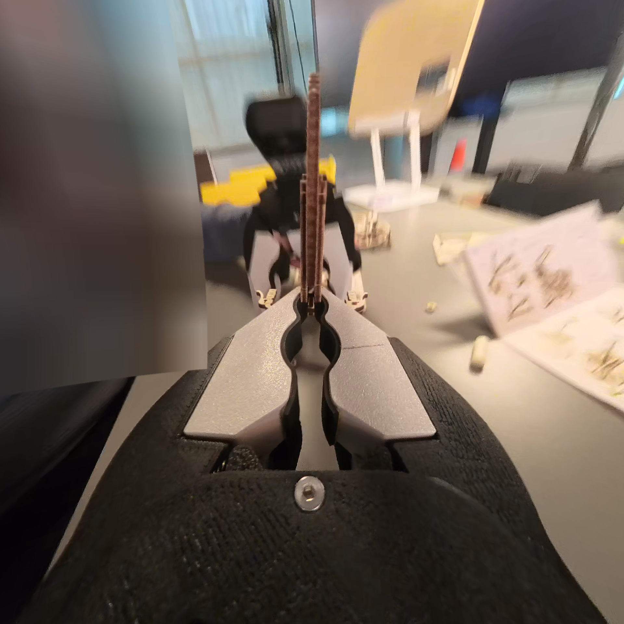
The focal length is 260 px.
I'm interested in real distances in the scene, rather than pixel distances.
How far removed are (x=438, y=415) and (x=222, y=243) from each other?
38.2cm

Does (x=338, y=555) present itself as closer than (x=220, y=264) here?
Yes

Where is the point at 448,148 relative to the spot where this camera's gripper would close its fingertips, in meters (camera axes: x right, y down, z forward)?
(1.371, -1.621, 2.466)

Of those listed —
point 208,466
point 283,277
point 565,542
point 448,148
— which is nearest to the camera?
point 208,466

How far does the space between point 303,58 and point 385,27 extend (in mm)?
2429

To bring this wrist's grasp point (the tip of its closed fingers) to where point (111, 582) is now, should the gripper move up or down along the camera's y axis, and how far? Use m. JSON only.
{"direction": "down", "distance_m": 0.055}

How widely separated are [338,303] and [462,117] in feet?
5.90

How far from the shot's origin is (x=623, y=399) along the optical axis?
17.1cm

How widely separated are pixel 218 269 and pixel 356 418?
1.342 feet

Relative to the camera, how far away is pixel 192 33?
2.15 m

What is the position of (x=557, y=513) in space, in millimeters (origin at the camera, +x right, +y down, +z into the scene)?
(121, 100, 130)

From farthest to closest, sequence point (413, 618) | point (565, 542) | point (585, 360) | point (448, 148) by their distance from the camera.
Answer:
1. point (448, 148)
2. point (585, 360)
3. point (565, 542)
4. point (413, 618)

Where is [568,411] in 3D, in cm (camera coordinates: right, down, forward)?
(16.6, 6.5, 17.0)

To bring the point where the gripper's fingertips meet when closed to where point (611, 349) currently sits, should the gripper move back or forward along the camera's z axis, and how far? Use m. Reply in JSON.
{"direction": "forward", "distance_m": 0.051}

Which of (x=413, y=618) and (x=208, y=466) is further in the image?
(x=208, y=466)

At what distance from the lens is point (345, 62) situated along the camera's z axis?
125.4 centimetres

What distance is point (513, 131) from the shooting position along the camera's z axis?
301.1 centimetres

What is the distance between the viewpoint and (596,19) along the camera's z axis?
131.4 centimetres

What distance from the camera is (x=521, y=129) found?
3022mm

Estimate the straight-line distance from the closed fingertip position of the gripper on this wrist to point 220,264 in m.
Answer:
0.34

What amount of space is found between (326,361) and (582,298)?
0.26 meters

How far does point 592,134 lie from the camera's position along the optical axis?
1.815 feet

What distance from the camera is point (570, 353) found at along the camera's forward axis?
0.675 feet

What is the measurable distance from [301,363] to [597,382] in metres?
0.22

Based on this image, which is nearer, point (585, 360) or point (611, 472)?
point (611, 472)

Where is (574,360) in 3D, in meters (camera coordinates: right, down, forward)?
(0.201, 0.037, 0.200)

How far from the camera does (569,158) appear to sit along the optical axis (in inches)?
129.84
